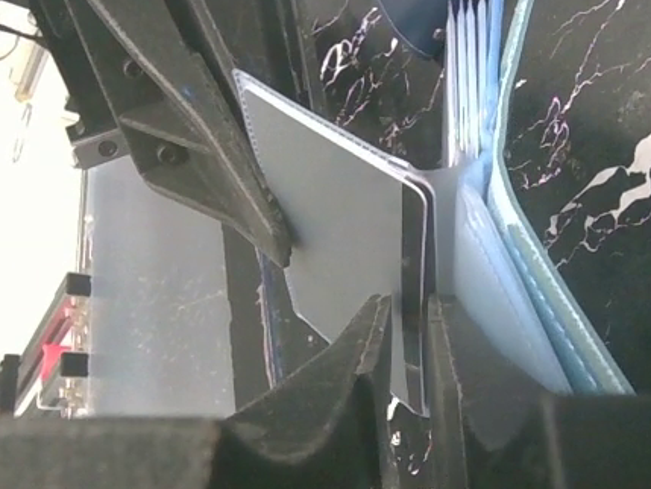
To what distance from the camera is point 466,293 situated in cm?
13.4

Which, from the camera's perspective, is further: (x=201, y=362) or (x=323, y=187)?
(x=201, y=362)

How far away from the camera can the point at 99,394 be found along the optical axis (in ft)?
2.516

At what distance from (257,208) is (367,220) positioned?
4.1 centimetres

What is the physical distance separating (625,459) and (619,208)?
0.707 feet

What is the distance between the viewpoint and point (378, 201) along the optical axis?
0.441ft

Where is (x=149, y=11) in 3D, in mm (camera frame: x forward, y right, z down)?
(181, -46, -62)

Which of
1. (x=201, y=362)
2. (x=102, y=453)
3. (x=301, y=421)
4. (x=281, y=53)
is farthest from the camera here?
(x=201, y=362)

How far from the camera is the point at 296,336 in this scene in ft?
1.350

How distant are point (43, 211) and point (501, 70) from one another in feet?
4.435

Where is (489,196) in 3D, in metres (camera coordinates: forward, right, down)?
(0.132, 0.034, -0.010)

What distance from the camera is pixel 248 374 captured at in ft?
1.485

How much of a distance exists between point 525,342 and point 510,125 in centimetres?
18.0

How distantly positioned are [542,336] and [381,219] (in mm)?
40

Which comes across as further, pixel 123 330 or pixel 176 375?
pixel 123 330

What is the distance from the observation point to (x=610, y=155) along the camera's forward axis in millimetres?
231

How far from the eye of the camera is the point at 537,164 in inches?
10.33

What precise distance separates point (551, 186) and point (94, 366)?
671 mm

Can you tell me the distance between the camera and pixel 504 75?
148mm

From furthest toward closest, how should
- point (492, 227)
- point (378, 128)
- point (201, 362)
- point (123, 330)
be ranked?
point (123, 330) → point (201, 362) → point (378, 128) → point (492, 227)

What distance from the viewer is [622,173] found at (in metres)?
0.226

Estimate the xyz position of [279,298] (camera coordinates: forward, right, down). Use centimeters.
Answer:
(43.6, -2.8, 3.4)

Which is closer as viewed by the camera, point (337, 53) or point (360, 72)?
point (360, 72)
